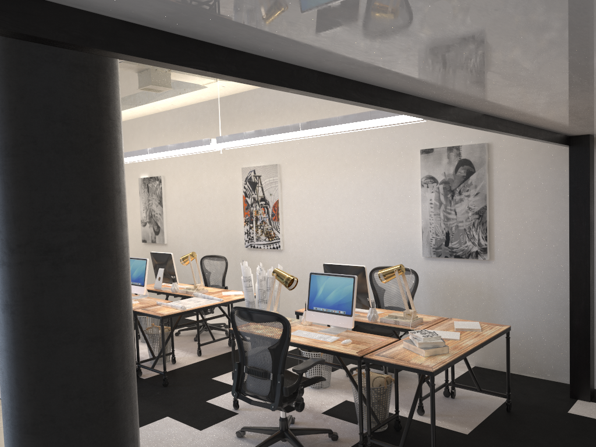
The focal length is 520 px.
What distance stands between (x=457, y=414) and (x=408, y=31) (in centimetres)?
366

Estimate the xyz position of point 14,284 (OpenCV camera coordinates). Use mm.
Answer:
(-1059, 200, 1930)

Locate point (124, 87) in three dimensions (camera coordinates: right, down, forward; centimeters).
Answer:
(-324, -268, 963)

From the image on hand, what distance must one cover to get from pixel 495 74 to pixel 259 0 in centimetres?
118

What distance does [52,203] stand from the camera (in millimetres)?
1916

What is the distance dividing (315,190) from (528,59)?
4.99m

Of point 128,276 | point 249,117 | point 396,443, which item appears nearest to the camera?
point 128,276

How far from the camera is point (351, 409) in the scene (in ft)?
14.6

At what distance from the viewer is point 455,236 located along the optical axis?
17.9 feet

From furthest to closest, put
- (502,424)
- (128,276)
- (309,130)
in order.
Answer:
(309,130), (502,424), (128,276)

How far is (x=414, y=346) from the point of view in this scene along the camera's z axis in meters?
3.63

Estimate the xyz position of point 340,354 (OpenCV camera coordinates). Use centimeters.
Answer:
(31, 88, 370)

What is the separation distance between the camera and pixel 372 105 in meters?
2.12

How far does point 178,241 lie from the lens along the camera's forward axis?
8822mm

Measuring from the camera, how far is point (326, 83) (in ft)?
6.20

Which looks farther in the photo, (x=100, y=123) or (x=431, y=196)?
(x=431, y=196)

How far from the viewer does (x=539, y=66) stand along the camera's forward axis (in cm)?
191

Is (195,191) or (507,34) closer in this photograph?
(507,34)

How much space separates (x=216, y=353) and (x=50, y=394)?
4.39 m

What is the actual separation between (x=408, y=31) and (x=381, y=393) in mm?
3264

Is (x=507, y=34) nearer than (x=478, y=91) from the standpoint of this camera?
Yes

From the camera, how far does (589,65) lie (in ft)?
6.29

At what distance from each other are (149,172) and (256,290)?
4436 mm
